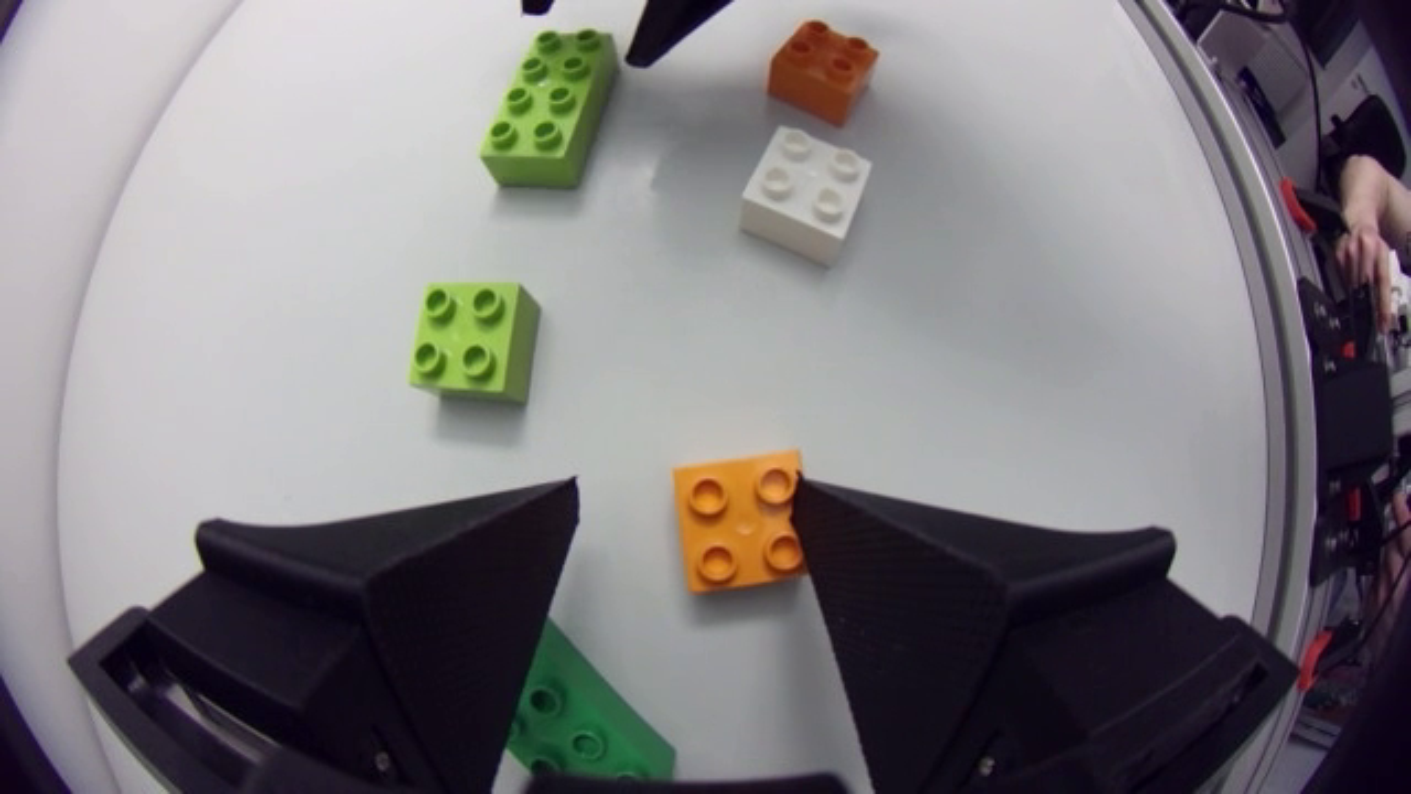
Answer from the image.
The distance between the lens and the dark green brick at (x=578, y=711) is 10.3 cm.
The real-world width of the orange brick at (x=744, y=523) is close to 2.7 cm.
